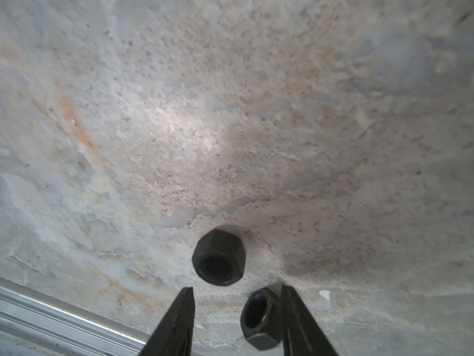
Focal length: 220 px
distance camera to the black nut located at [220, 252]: 9.2 cm
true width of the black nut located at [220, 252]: 2.2 cm
